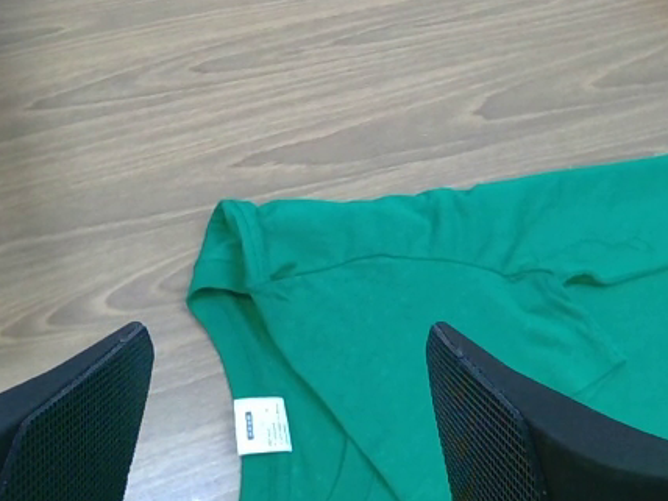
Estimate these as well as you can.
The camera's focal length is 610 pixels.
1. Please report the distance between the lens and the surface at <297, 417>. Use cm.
35.2 centimetres
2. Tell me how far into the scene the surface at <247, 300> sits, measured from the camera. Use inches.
15.0 inches
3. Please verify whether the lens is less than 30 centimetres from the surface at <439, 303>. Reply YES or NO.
NO
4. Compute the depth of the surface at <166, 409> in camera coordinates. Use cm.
34.8 centimetres
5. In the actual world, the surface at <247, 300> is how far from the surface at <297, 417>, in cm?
7.9 centimetres
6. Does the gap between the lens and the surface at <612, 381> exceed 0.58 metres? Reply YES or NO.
NO
